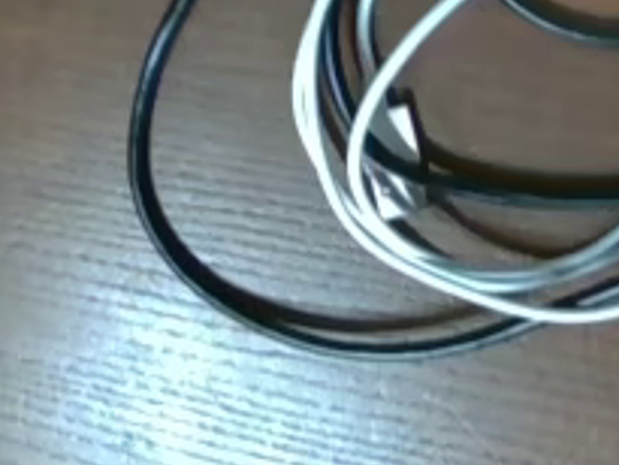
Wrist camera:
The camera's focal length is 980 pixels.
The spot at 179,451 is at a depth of 269 mm.
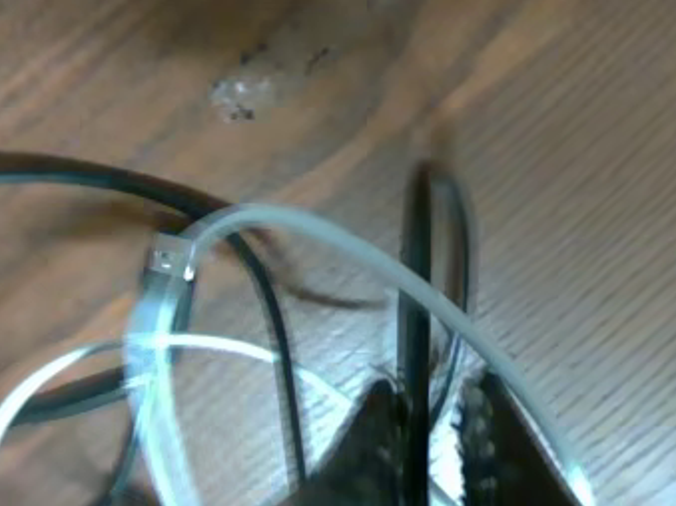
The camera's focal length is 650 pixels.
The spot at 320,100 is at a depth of 197 mm.
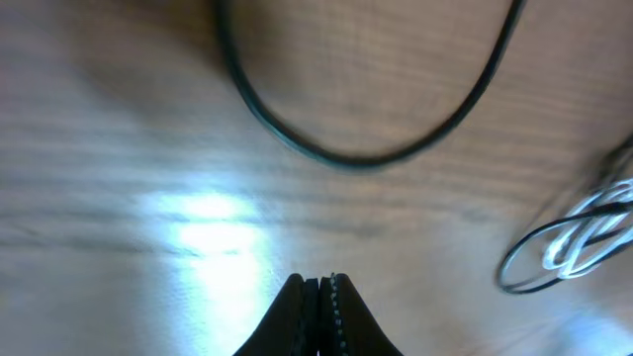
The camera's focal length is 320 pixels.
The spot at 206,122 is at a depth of 126 mm.
